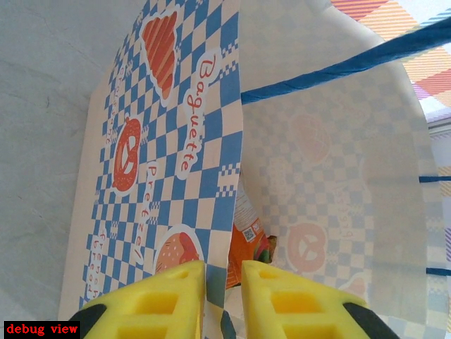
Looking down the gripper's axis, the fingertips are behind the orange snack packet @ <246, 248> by 0.150 m.
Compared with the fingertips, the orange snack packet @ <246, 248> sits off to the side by 0.025 m to the right.
